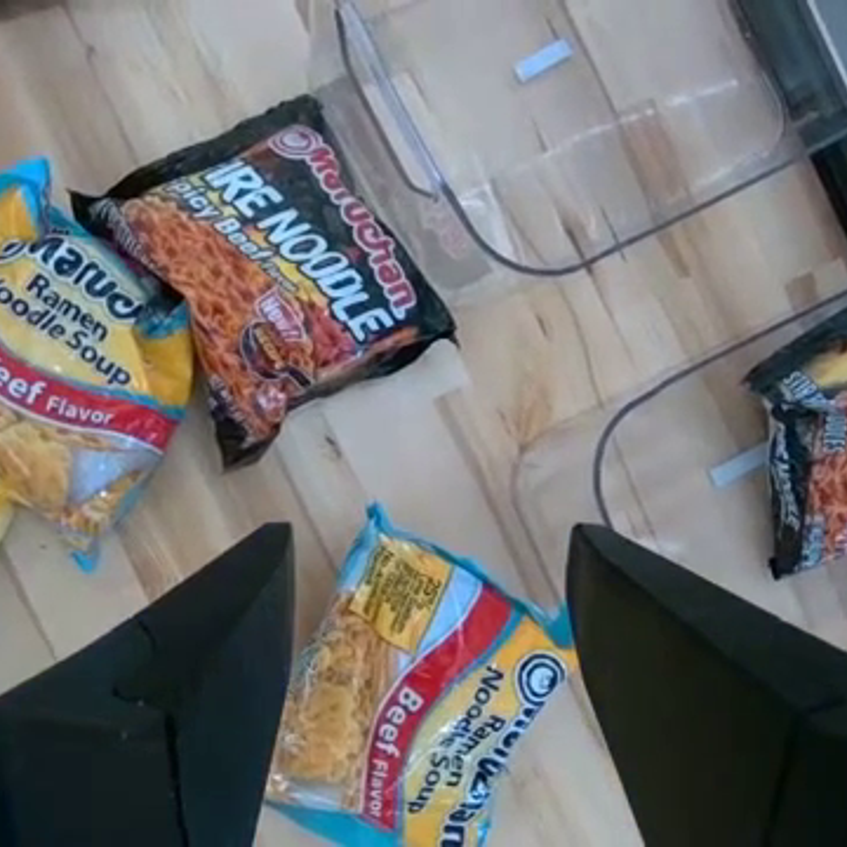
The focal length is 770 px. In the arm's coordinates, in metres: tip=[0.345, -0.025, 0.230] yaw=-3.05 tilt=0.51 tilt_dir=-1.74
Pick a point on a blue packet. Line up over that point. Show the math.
Blue packet: pixel (412, 683)
Where the gripper would land: (312, 539)
Gap right in the image ≈ 0.036 m
Gap up in the image ≈ -0.055 m
Image right, in the arm's axes = (cos(yaw), sin(yaw)) = (cos(-3.05), sin(-3.05)) = (-0.996, -0.091)
Image up, in the arm's axes = (-sin(yaw), cos(yaw)) = (0.091, -0.996)
Move = gap right × image right + gap up × image up = 0.036 × (-0.996, -0.091) + (-0.055) × (0.091, -0.996) = (-0.041, 0.052) m
New position = tip + move = (0.345, -0.025) + (-0.041, 0.052) = (0.304, 0.027) m
Length of the move = √((-0.041)² + 0.052²) = 0.066 m
Lined up to begin with (within 0.02 m)? 0.066 ≥ 0.02, so no
